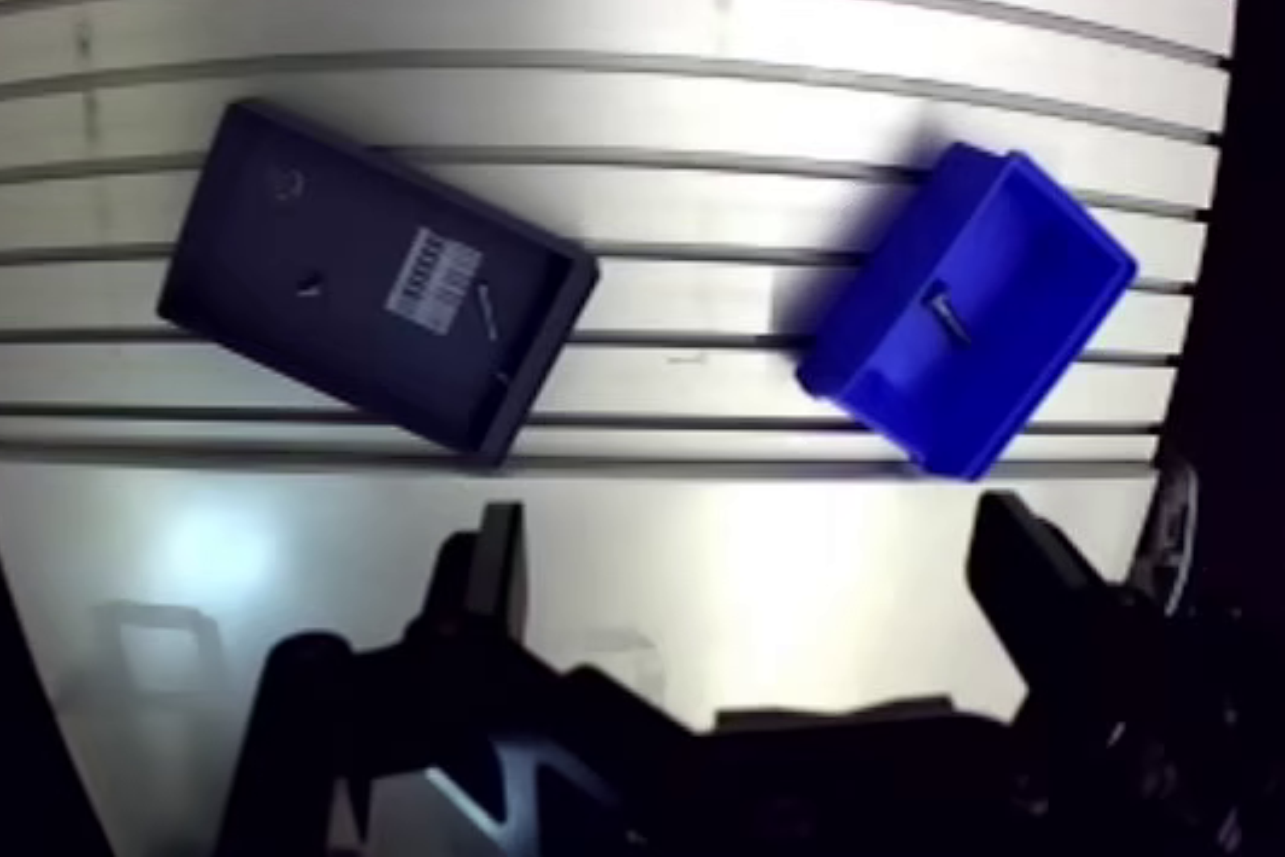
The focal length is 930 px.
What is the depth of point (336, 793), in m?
0.093
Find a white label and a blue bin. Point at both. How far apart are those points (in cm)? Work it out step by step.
White label: at (440, 266), depth ≈ 48.4 cm
Blue bin: at (986, 288), depth ≈ 50.2 cm
Gap in the image plane ≈ 31.0 cm
Depth gap = 50.2 − 48.4 = 1.8 cm
Total distance = √(gap in the image plane² + depth gap²) = √(31.0² + 1.8²) = 31.1 cm
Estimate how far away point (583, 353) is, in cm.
51.4
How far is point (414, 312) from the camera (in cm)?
49.4
